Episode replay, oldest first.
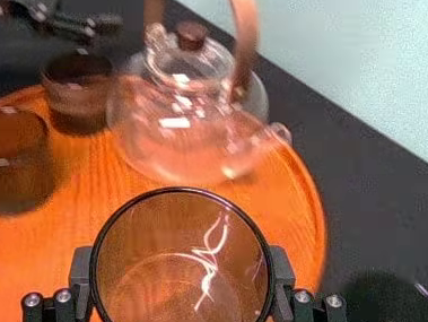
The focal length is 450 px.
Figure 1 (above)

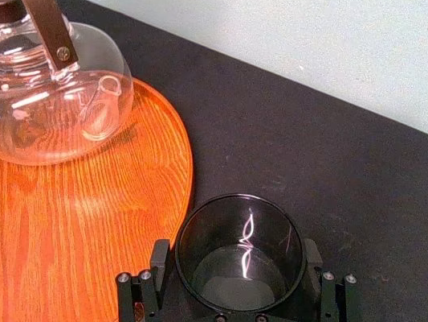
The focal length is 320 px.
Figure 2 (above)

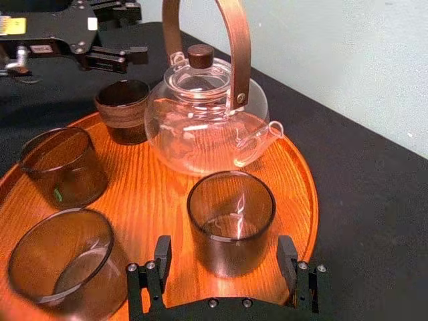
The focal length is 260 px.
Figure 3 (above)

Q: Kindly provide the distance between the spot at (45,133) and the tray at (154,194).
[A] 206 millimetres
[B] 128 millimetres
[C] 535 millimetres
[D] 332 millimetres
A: B
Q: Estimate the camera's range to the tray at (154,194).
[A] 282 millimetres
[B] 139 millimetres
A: A
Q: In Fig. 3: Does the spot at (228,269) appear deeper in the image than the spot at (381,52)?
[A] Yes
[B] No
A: B
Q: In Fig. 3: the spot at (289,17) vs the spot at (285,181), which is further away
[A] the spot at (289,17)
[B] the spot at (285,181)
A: A
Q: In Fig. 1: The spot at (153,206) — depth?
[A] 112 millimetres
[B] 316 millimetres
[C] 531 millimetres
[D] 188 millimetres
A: D
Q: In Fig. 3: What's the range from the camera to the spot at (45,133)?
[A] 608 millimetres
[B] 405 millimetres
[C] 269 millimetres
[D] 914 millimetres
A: C
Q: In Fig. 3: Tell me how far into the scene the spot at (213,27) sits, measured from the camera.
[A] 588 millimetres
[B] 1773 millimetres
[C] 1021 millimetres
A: A
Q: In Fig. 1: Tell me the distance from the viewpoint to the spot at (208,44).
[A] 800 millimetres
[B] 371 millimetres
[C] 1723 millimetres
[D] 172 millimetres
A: B
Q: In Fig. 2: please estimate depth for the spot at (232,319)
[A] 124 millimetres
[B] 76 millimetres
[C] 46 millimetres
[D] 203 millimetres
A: A
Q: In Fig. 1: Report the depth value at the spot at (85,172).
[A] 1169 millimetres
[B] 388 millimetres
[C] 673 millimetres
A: B
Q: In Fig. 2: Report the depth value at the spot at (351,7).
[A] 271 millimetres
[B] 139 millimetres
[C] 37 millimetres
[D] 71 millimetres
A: A
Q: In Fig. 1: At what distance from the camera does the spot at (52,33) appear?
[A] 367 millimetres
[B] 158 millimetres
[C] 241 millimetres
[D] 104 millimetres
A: A
